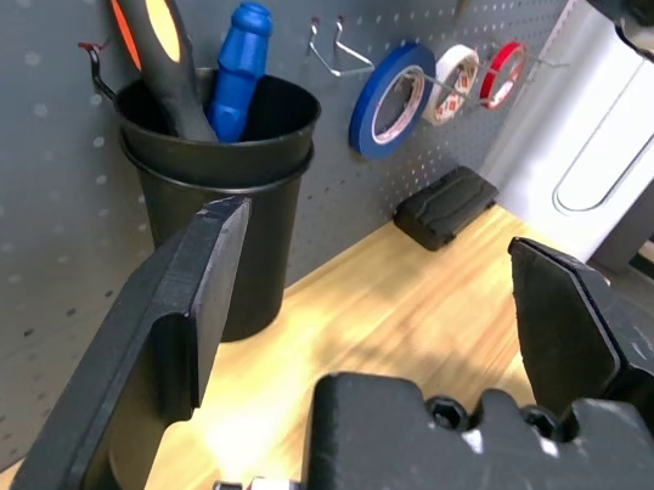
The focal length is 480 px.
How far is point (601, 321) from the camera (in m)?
0.090
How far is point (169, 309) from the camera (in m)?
0.077
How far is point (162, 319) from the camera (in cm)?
7.6
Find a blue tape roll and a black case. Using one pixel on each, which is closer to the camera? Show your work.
Blue tape roll: pixel (413, 60), depth ≈ 43.2 cm
Black case: pixel (444, 208), depth ≈ 68.6 cm
Depths: 43.2 < 68.6
Answer: blue tape roll
